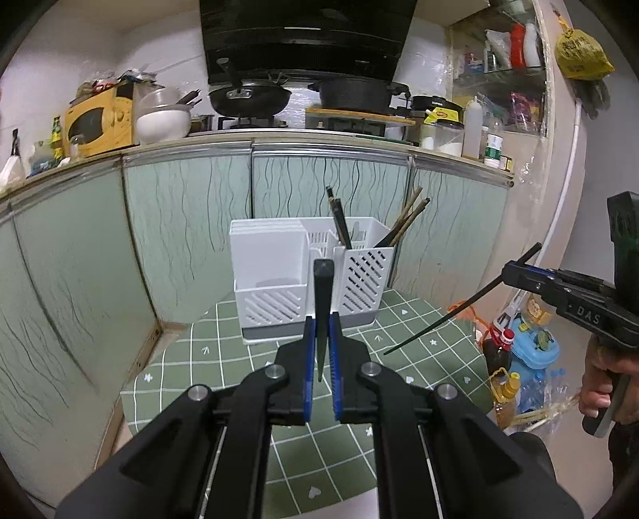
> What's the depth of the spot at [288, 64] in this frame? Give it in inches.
~33.6 in
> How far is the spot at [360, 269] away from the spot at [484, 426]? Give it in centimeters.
~32.2 cm
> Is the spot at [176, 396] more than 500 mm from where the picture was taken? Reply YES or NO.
NO
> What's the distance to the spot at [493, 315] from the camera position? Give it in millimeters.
~780 mm
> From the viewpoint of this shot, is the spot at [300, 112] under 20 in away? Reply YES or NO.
NO
